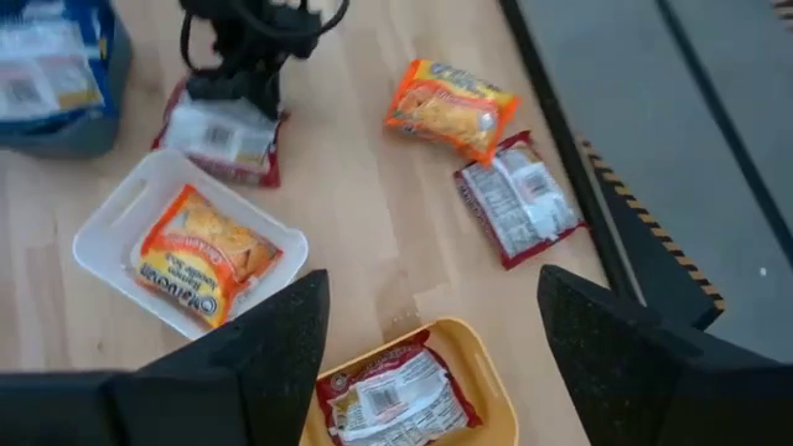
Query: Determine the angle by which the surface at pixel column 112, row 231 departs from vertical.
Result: 13°
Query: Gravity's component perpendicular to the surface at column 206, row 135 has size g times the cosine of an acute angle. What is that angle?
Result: 10°
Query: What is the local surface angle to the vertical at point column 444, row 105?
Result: 78°
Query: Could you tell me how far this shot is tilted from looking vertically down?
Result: 15°
